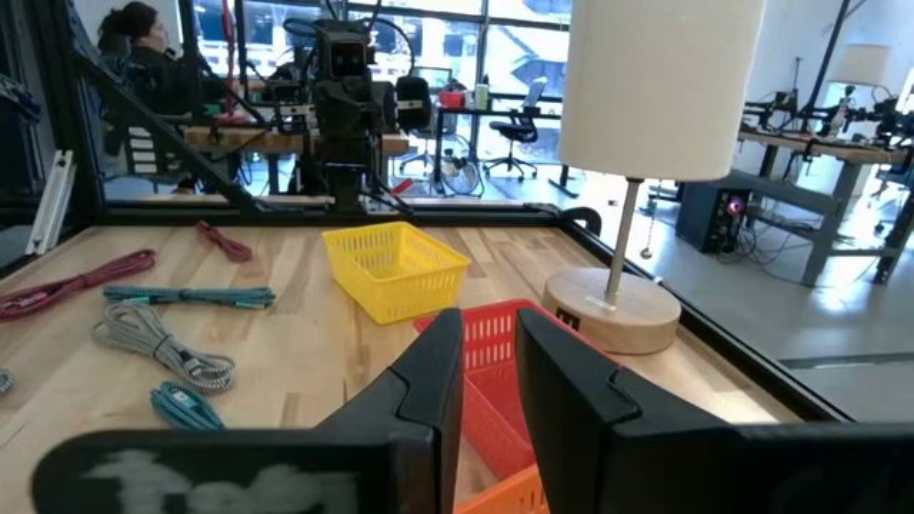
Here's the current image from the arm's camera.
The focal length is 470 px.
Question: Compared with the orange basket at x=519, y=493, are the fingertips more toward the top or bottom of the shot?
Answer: top

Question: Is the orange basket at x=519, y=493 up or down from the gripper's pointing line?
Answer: down

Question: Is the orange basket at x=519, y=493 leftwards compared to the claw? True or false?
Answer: false

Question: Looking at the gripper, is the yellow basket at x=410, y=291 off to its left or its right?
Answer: left

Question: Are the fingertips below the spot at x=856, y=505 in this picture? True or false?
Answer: false

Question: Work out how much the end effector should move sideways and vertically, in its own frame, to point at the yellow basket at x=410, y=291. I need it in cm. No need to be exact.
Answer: left by 6 cm, down by 14 cm

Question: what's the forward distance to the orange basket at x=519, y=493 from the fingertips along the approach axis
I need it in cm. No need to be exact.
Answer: approx. 7 cm

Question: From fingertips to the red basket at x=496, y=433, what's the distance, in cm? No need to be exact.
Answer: approx. 19 cm

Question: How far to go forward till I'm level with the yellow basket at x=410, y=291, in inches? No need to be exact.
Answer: approx. 13 in

